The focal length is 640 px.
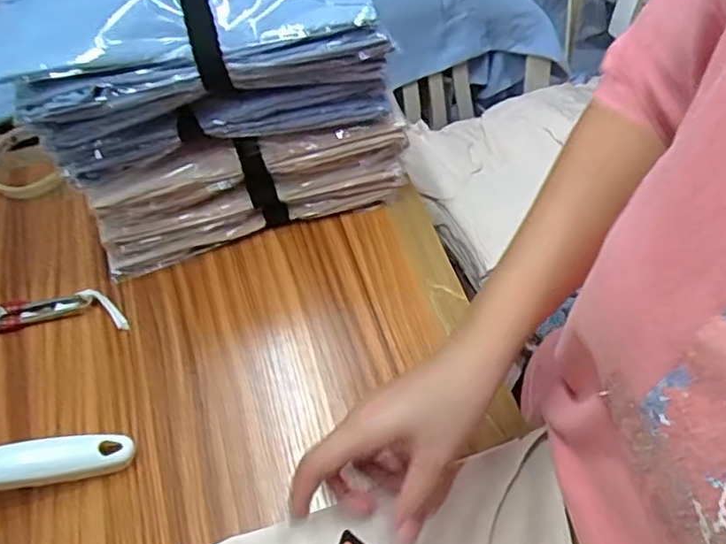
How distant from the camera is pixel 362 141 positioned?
0.533m

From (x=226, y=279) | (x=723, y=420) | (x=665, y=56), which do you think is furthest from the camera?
(x=226, y=279)

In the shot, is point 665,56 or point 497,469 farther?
point 497,469

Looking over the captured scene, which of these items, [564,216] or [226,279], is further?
[226,279]

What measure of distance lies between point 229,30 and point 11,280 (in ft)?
1.092

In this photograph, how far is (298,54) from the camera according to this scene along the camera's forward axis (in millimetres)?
452

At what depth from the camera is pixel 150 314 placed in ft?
1.803

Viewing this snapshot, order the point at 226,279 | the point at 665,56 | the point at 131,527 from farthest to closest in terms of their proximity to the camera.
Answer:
the point at 226,279, the point at 131,527, the point at 665,56

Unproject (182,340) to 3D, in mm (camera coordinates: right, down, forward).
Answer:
(-142, 54, 534)

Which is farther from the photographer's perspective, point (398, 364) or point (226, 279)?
point (226, 279)

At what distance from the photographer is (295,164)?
0.539m

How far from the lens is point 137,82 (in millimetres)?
440

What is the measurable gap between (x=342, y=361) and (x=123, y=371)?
0.570 feet

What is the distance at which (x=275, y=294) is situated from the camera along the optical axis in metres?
0.549

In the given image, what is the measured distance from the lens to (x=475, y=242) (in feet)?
2.637

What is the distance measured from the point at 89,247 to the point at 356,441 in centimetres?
34.4

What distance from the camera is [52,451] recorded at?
460 mm

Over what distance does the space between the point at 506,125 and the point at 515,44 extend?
0.216m

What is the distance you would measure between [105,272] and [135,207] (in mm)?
93

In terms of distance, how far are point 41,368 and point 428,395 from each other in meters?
0.338

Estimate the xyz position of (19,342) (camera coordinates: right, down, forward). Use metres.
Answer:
(-0.271, 0.056, 0.549)

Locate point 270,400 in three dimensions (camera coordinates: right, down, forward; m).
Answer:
(-0.067, 0.096, 0.493)

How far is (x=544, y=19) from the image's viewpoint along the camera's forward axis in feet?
3.446
